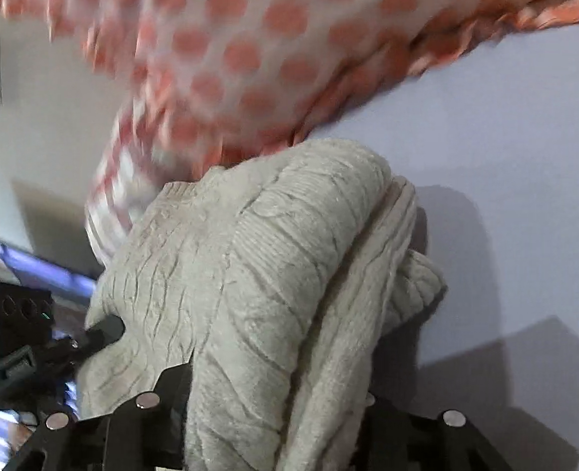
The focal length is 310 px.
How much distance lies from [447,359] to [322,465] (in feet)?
0.259

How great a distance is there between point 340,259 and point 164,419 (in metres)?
0.067

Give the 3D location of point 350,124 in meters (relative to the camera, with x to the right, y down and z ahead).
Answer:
(0.047, -0.084, 0.222)

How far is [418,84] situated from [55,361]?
30.0 cm

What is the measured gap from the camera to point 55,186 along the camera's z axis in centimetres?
63.3

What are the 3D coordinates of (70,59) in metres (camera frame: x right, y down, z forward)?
(-0.310, -0.275, 0.321)

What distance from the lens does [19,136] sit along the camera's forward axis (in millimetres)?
451

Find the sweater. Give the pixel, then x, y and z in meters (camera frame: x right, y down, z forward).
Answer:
(256, 278), at (-0.008, 0.011, 0.081)

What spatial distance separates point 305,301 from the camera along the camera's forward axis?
78 millimetres

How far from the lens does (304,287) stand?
0.259ft

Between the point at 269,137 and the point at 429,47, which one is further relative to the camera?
the point at 269,137

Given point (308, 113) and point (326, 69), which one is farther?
point (308, 113)

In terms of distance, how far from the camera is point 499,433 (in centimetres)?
8.1

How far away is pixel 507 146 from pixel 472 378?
10.8cm

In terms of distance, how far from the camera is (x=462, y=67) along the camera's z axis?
159mm

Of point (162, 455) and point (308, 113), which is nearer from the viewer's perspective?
point (162, 455)

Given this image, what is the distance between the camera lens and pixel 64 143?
49.2cm

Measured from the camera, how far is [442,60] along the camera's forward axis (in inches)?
6.85
